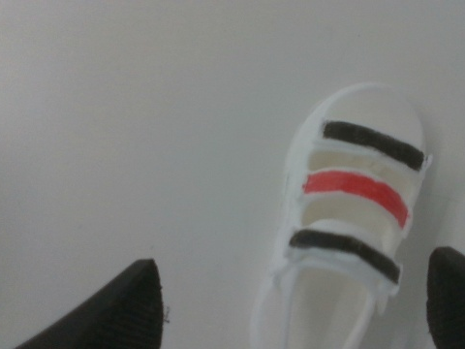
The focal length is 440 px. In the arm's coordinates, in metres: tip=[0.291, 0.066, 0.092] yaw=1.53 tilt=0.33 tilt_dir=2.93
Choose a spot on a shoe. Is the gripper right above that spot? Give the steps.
Shoe: at (348, 205)
Where the gripper would land: (292, 262)
Gap right in the picture: about 0.020 m
Gap up in the picture: about 0.019 m
Picture right, in the arm's axes = (cos(yaw), sin(yaw)) = (cos(1.53), sin(1.53)) = (0.041, 0.999)
Picture up, in the arm's axes = (-sin(yaw), cos(yaw)) = (-0.999, 0.041)
Move = gap right * picture right + gap up * picture up = 0.020 * (0.041, 0.999) + 0.019 * (-0.999, 0.041) = (-0.018, 0.021) m
Target = tip + move = (0.291, 0.066) + (-0.018, 0.021) = (0.273, 0.087) m
Length of the move = sqrt((-0.018)^2 + 0.021^2) = 0.028 m
Lined up (within 0.02 m)? 0.028 >= 0.02, so no
